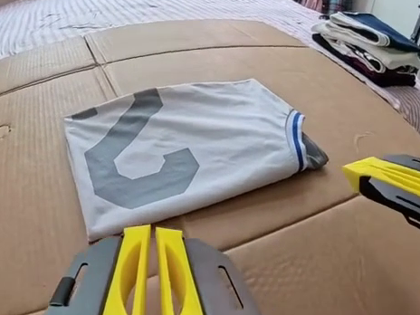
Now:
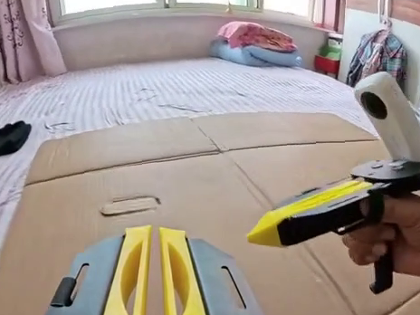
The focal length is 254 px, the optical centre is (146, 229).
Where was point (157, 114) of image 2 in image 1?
[51, 38]
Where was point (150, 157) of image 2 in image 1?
[20, 82]
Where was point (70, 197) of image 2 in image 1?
out of view
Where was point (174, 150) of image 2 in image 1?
[46, 70]
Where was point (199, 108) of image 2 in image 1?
[99, 24]
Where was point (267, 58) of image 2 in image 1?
out of view
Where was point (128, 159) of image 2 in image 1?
[0, 88]
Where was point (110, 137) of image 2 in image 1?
out of view
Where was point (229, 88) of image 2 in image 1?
[141, 2]
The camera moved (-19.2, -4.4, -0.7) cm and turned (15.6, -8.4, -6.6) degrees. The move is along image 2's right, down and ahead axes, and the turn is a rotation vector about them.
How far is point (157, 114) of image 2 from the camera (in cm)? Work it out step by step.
In image 1: (51, 38)
Lens distortion: too large to triangulate
Depth by eye: about 92.6 cm
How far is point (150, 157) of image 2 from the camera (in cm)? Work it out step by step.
In image 1: (20, 82)
Lens distortion: too large to triangulate
Depth by eye: about 61.5 cm
